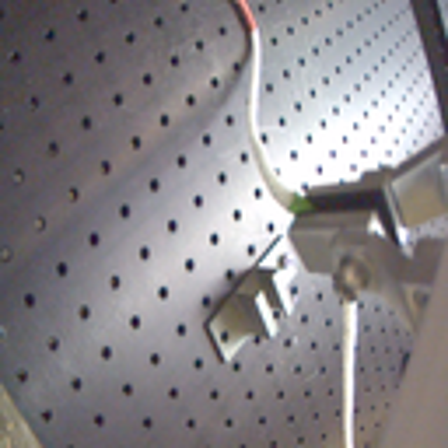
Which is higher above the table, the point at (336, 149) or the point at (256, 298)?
point at (256, 298)

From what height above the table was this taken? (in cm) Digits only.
22.8

